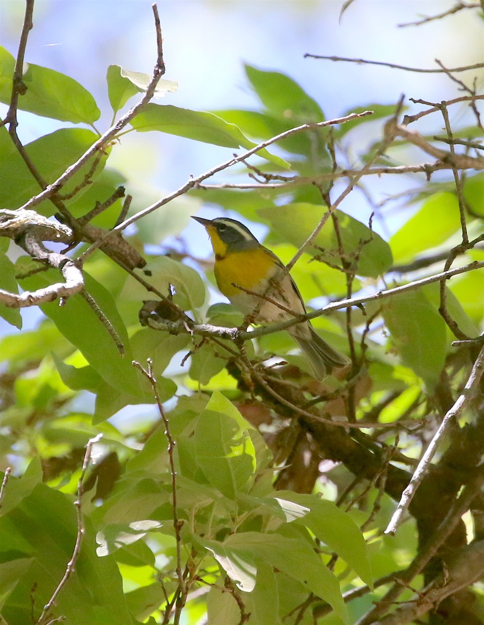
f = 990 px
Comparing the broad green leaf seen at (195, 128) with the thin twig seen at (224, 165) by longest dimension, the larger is the thin twig.
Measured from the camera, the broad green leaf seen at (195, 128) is 53.1 centimetres away.
